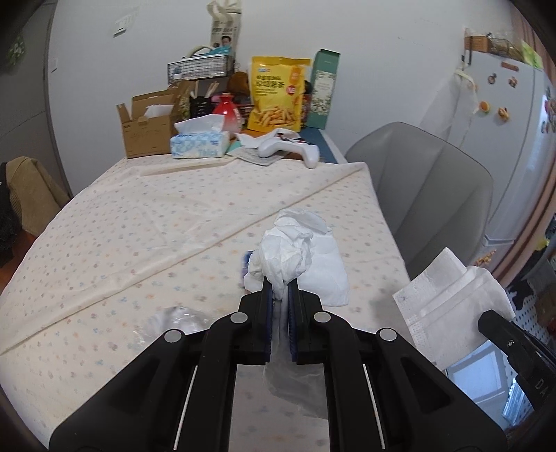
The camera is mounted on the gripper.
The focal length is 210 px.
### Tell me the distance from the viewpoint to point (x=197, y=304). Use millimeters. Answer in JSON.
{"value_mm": 209}

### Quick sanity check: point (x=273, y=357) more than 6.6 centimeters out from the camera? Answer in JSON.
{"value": true}

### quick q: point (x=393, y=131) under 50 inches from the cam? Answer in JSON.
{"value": true}

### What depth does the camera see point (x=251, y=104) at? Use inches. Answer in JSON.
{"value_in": 28.3}

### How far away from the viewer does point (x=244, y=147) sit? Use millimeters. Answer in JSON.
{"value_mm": 535}

